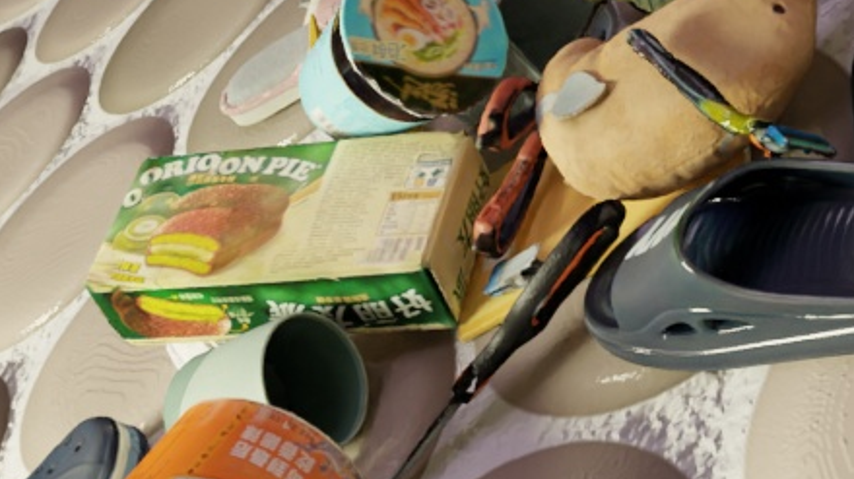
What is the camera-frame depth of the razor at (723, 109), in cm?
92.5
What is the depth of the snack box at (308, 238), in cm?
111.4
